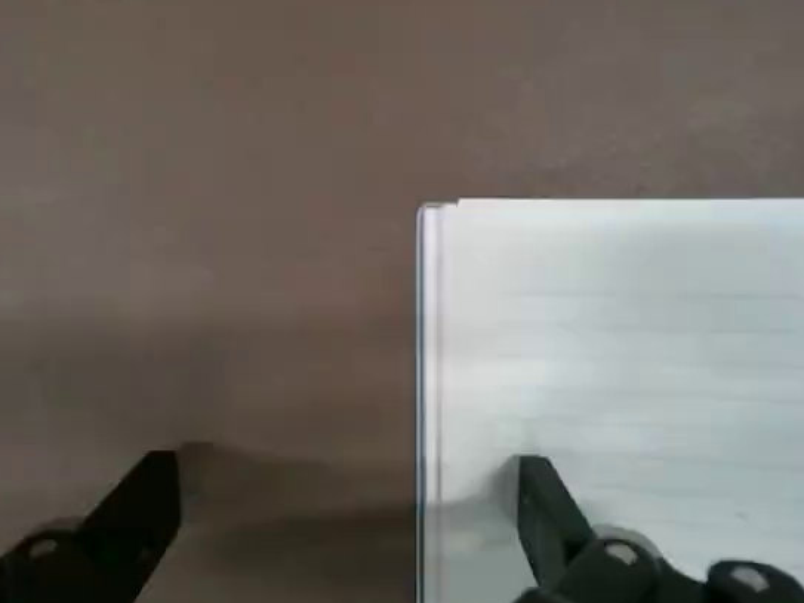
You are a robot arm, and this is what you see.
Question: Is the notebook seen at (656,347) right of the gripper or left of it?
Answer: Right.

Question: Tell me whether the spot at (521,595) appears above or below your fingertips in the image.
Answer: Below.

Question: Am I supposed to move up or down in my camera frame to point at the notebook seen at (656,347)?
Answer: Up.

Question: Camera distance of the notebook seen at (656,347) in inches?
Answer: 5.7 inches.

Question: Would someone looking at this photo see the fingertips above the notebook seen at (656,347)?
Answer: No.

